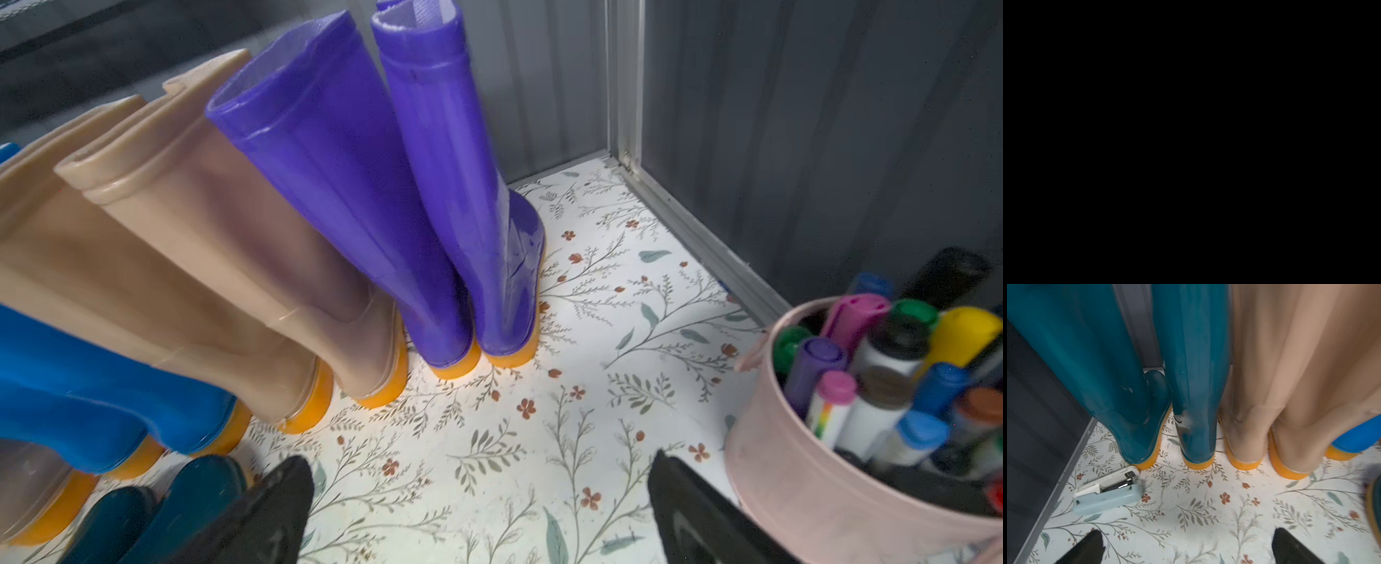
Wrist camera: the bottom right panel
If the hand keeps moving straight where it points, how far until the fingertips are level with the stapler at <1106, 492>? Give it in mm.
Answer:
140
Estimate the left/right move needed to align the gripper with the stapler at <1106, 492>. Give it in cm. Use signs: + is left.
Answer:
12.2
